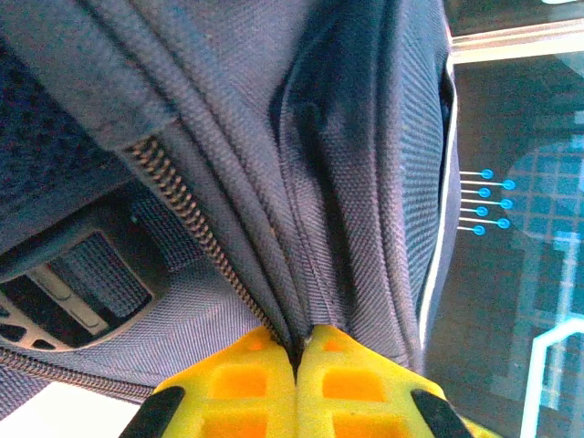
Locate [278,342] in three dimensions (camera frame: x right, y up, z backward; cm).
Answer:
(-0.3, -2.8, -7.9)

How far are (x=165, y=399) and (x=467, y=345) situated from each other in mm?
736

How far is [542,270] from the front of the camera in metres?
0.62

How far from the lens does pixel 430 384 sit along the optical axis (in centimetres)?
6.4

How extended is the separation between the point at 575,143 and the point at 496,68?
20.6 centimetres

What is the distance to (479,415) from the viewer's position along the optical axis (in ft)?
2.12

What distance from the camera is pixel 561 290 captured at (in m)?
0.60

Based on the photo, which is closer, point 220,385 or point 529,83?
point 220,385

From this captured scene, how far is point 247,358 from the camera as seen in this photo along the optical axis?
73 millimetres

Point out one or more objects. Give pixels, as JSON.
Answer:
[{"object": "zipper", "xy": [190, 211]}]

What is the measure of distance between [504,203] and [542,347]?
10.28 inches

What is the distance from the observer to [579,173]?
612 mm

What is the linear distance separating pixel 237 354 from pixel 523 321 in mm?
715

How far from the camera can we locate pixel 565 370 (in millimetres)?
590

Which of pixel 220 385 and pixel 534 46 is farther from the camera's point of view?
pixel 534 46

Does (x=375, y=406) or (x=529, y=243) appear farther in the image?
(x=529, y=243)

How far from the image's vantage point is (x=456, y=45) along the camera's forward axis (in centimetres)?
72.1

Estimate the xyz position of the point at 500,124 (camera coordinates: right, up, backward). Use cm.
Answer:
(40.6, 18.3, -68.5)
